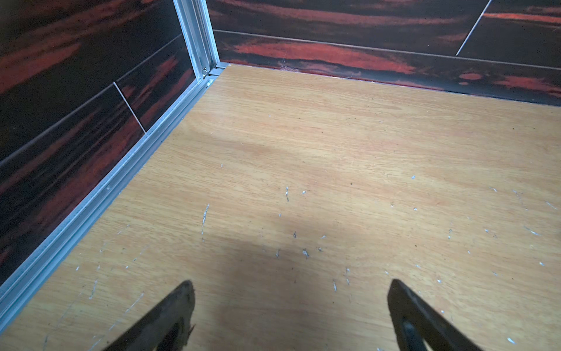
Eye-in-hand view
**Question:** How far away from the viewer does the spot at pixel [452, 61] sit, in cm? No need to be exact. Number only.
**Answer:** 32

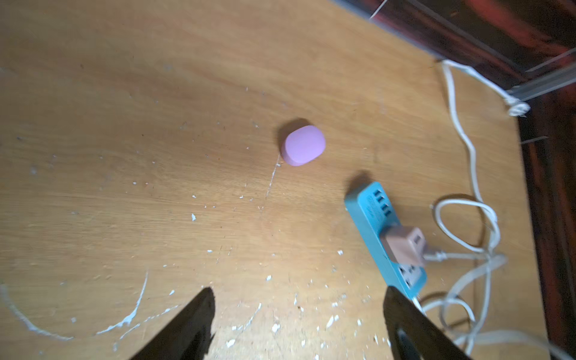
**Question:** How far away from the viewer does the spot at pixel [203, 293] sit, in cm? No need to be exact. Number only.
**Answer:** 9

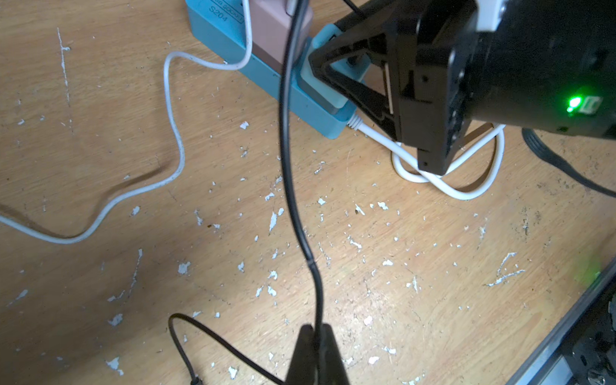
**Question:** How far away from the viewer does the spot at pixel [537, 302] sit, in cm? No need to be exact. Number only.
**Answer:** 27

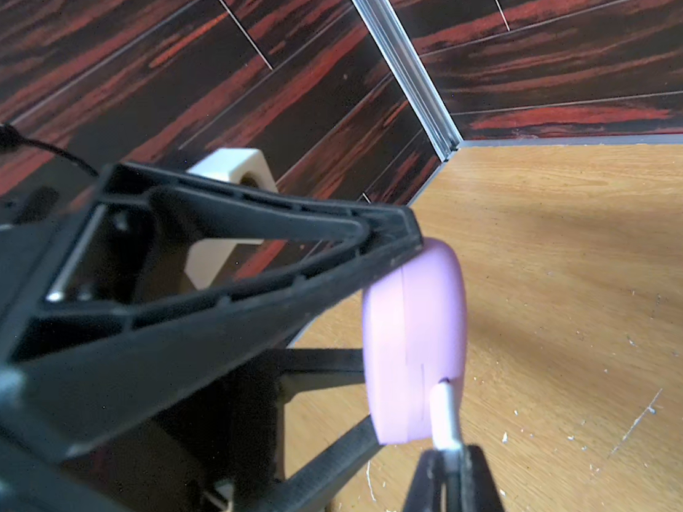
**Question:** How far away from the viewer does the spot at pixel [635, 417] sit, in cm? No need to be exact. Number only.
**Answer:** 26

